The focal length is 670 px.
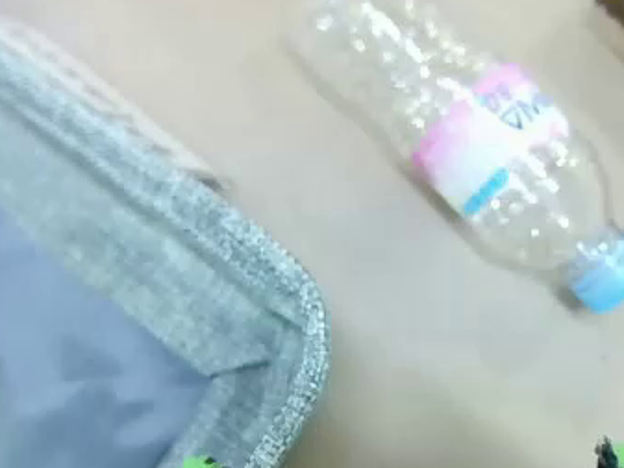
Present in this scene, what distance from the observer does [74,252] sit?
257 millimetres

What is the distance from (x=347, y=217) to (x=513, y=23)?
12.2cm

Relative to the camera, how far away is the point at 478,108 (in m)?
0.23

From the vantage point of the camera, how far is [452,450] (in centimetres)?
25.3

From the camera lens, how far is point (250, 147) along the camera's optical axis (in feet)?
0.91

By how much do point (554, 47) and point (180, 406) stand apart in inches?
8.86

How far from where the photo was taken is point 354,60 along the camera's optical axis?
0.28 meters

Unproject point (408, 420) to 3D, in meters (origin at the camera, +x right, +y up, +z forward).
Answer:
(0.037, -0.073, 0.255)

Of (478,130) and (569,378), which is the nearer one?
(478,130)

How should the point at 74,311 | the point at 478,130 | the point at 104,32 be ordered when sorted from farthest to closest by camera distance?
the point at 104,32, the point at 74,311, the point at 478,130

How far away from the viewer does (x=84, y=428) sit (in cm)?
24.5

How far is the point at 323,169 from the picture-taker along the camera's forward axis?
10.84 inches

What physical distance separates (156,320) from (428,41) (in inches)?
6.13

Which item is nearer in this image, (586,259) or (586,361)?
(586,259)

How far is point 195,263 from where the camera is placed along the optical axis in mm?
248

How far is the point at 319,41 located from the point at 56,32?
120mm

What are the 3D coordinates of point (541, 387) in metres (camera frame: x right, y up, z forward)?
(0.093, -0.062, 0.259)

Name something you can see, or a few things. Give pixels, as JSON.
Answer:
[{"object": "clear plastic bottle", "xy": [476, 150]}]
